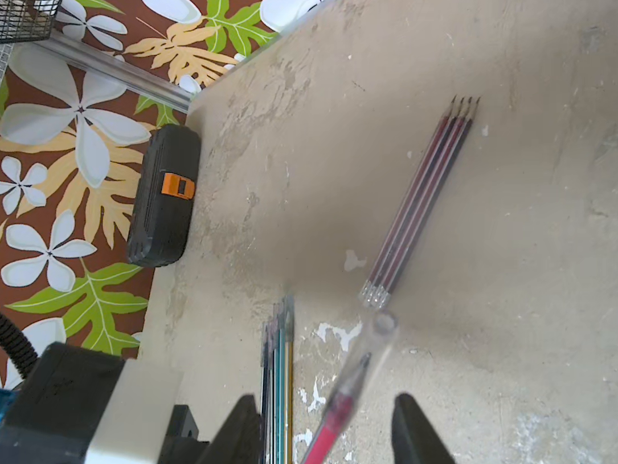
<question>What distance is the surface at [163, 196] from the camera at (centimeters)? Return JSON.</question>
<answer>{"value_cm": 68.4}</answer>
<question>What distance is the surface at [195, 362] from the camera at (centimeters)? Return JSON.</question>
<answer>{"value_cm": 59.3}</answer>
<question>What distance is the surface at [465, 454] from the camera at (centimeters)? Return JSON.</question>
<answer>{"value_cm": 26.9}</answer>
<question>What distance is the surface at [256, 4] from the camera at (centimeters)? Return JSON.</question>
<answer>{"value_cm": 58.1}</answer>
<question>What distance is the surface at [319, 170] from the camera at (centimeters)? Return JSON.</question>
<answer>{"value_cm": 44.7}</answer>
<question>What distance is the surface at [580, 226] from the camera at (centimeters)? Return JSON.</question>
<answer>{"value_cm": 23.4}</answer>
